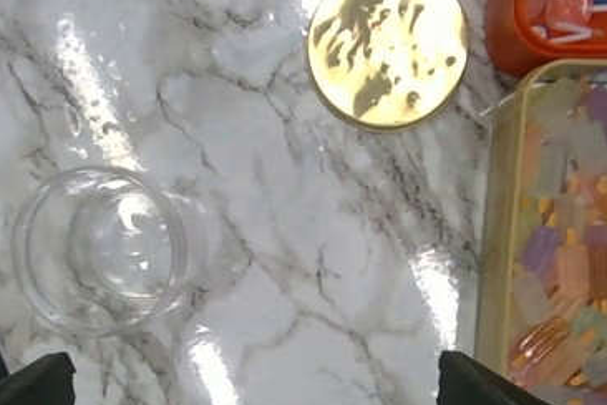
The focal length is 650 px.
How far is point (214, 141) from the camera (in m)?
0.36
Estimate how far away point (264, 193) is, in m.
0.36
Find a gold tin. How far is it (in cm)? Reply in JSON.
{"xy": [387, 30], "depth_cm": 33.3}
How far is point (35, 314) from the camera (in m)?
0.38
